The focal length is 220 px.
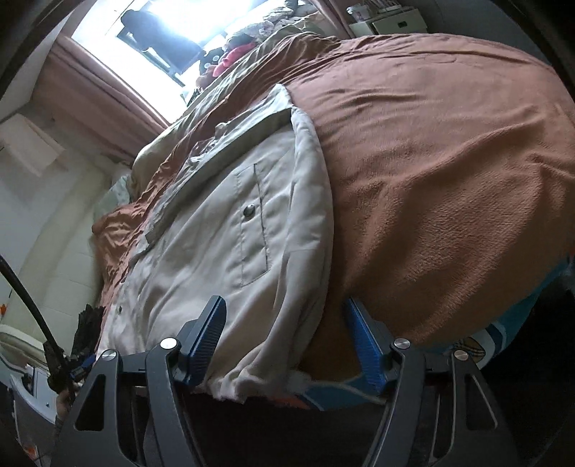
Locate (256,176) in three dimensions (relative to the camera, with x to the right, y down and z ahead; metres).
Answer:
(-0.031, -0.077, 0.246)

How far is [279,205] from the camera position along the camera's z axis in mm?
193

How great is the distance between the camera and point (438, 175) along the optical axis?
119 mm

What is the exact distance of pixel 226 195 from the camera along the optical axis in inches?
10.41

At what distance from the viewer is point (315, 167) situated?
0.544 ft

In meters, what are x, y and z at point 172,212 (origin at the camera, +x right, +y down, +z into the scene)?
(-0.221, -0.063, 0.406)

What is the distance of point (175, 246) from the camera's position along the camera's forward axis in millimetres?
299

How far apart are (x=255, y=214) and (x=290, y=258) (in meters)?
0.092

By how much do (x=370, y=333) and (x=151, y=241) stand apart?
1.615ft

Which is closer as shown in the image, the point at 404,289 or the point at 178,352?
the point at 178,352

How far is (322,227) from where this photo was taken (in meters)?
0.139

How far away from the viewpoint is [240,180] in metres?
0.263

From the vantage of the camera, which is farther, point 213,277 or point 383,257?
point 213,277

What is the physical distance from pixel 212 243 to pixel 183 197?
20.0cm

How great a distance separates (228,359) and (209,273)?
0.095 m

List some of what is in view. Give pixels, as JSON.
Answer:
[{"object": "jacket", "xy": [223, 251]}, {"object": "striped sheet", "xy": [504, 334]}, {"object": "white bedside cabinet", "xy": [392, 21]}]

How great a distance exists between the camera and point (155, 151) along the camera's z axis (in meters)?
1.045

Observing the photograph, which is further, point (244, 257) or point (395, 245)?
point (244, 257)
